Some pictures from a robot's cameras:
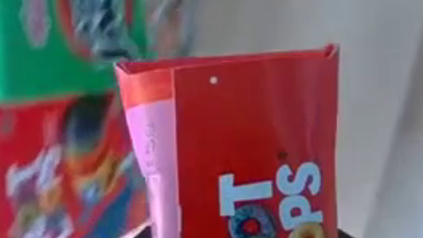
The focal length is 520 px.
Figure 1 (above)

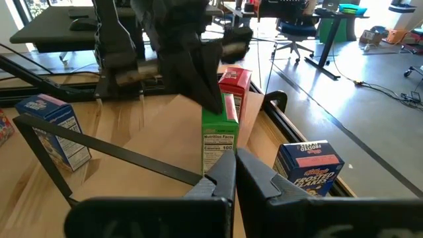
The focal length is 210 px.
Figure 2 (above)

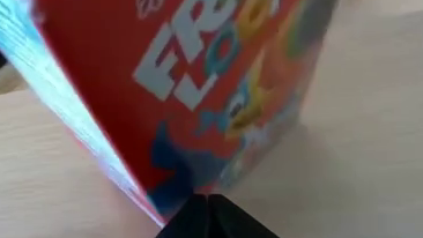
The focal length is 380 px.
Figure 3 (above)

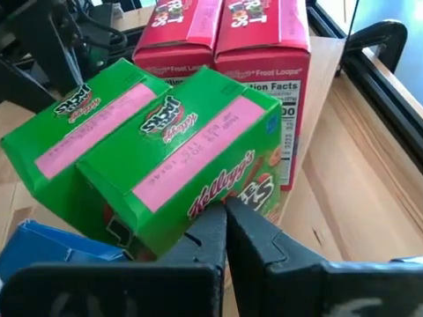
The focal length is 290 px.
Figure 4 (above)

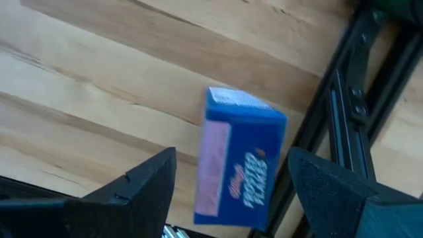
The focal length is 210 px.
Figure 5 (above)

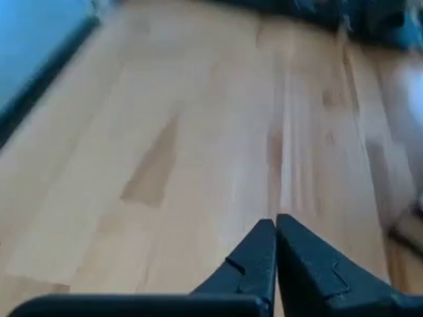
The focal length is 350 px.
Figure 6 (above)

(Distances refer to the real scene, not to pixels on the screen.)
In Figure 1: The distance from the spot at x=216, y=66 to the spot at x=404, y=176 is nine inches.
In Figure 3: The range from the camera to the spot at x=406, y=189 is six inches.
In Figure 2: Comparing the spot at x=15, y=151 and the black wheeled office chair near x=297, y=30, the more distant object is the black wheeled office chair near x=297, y=30.
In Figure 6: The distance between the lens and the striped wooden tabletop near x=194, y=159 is twelve inches.
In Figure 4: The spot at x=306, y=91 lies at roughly eleven inches from the camera.
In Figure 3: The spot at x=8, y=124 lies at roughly six inches from the camera.
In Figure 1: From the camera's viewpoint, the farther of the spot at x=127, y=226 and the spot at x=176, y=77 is the spot at x=127, y=226.
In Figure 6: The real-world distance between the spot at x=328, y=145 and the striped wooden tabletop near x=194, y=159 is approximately five inches.
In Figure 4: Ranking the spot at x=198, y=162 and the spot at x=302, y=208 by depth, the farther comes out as the spot at x=302, y=208.
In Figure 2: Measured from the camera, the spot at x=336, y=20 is one hundred seven inches away.
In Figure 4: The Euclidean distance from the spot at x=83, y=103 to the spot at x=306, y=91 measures nine inches.
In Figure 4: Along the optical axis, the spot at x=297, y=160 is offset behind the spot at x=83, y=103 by five inches.
